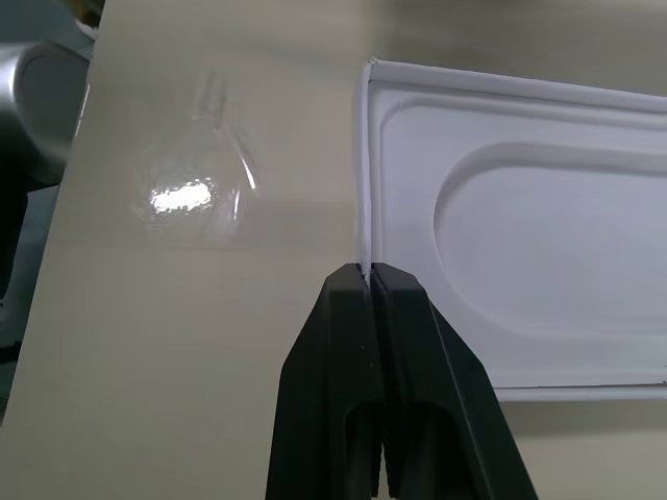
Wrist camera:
1. Work out how far the insert at (542,230) is from pixel (431,241).
[a] 11 cm
[b] 2 cm
[c] 3 cm
[d] 6 cm
c
2. How far from the camera would you say pixel (427,341) is?
[a] 7 cm
[b] 11 cm
[c] 17 cm
[d] 27 cm
a
3. Let me check the distance from pixel (427,341) to pixel (216,120).
[a] 12 cm
[b] 23 cm
[c] 45 cm
a
4. Need the farther of pixel (216,120) and pixel (113,260) from the camera.
[a] pixel (216,120)
[b] pixel (113,260)
a
5. Let me know the depth of the insert at (542,230).
[a] 12 cm
[b] 8 cm
a
6. Depth of pixel (431,151) from the viewer?
[a] 12 cm
[b] 24 cm
[c] 6 cm
a
